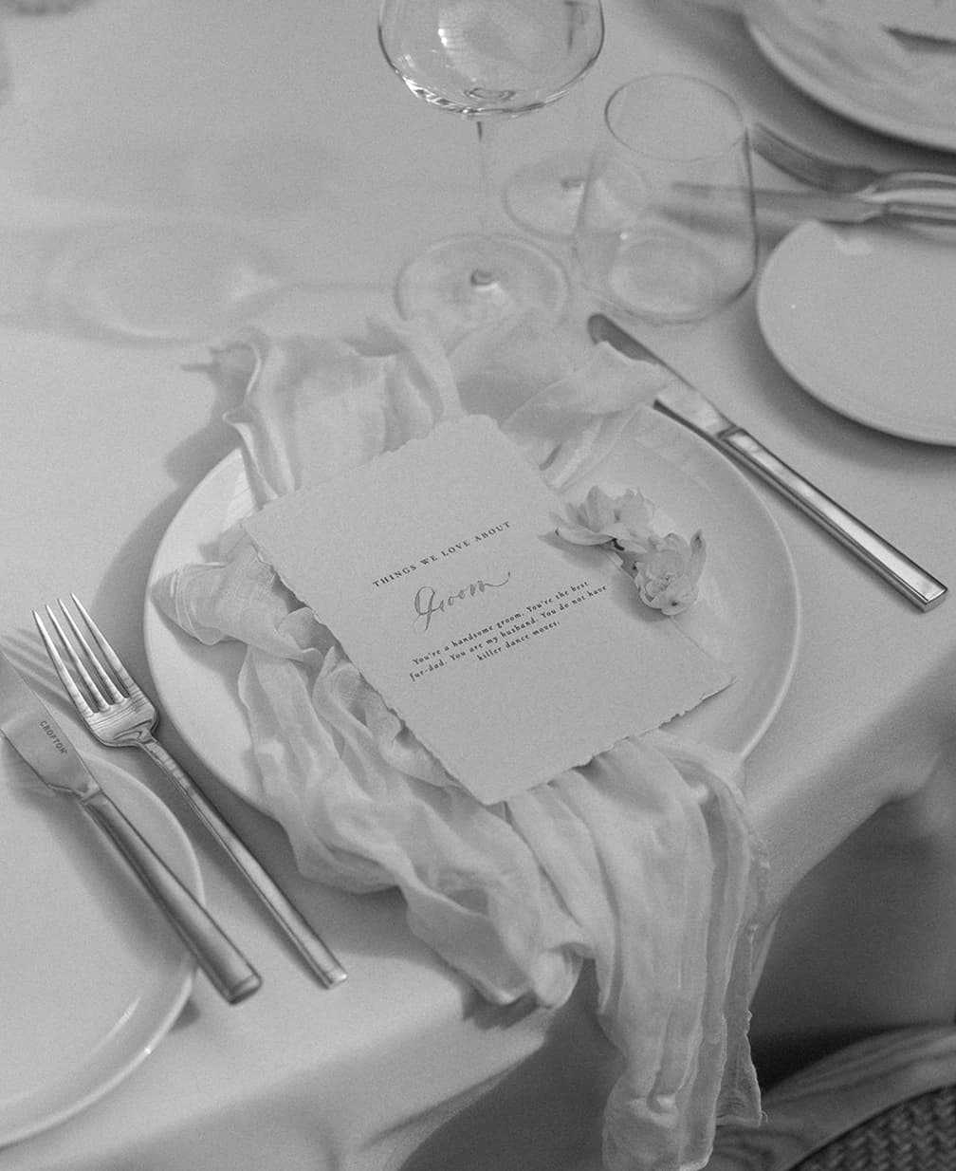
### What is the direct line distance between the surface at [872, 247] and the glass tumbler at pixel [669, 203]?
The distance is about 4.6 inches.

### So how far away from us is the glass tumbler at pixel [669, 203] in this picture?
Somewhere near 38.6 inches.

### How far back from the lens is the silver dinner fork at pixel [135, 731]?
The silver dinner fork at pixel [135, 731] sits about 31.8 inches away.

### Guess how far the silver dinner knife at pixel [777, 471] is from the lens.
35.8 inches.

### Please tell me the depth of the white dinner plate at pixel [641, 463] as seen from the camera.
Looks like 35.3 inches.

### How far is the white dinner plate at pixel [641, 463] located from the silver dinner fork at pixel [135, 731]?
9.9 inches

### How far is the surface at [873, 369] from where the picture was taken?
Looks like 37.8 inches.

